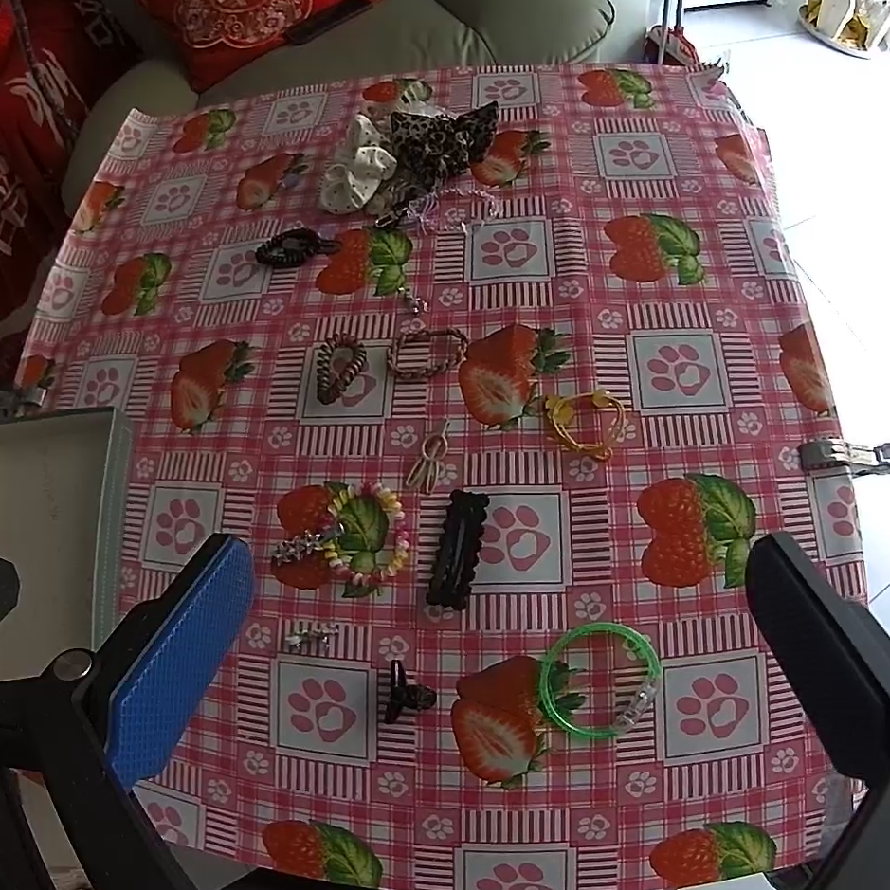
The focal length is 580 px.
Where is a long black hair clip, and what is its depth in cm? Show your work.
Position in the image: (459, 548)
Edge pixels: (444, 610), (472, 491)
Size in the image = √((472 - 444)² + (610 - 491)²) = 122 px
Real size ≈ 8.1 cm
Depth = focal length × real size / size in the image = 580 × 8.1 / 122 = 38.5 cm
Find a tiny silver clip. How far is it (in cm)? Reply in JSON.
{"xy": [312, 638], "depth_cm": 34.9}
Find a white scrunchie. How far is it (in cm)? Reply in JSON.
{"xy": [357, 175], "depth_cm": 50.8}
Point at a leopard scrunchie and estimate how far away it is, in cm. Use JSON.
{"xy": [440, 137], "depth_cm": 52.2}
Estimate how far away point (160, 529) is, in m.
0.39
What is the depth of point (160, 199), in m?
0.58
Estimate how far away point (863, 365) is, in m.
1.06
